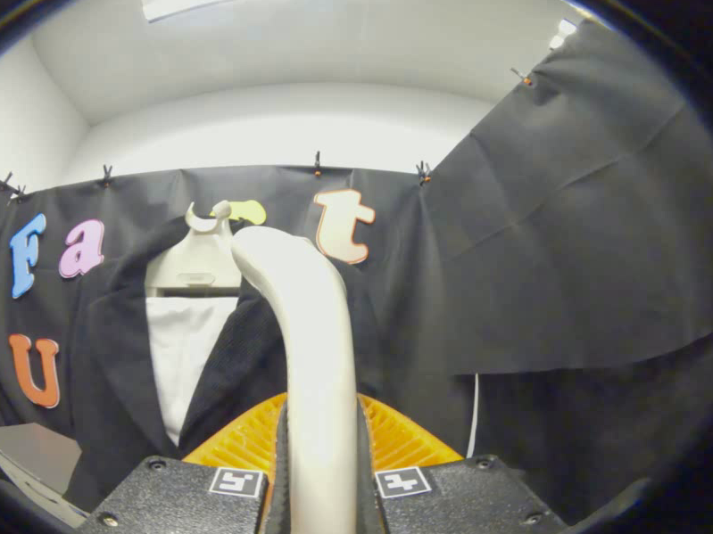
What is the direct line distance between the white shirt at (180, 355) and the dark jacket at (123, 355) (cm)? around 6.4 centimetres
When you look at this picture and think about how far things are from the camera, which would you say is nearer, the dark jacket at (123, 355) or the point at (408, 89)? the dark jacket at (123, 355)
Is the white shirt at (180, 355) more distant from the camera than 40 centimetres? no
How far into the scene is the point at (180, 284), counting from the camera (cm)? around 26.3 centimetres
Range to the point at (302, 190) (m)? around 0.847 metres
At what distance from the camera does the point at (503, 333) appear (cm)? around 56.8 centimetres
